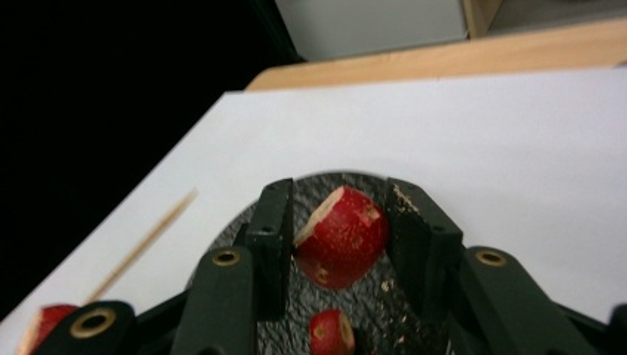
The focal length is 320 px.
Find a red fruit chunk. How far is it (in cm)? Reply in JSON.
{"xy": [340, 241], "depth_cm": 9.0}
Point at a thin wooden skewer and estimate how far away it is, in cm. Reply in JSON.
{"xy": [176, 210], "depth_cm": 41.1}
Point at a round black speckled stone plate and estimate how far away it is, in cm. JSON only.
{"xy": [392, 333], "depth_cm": 17.7}
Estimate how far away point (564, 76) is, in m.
0.25
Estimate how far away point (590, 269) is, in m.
0.16
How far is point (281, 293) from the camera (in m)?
0.08
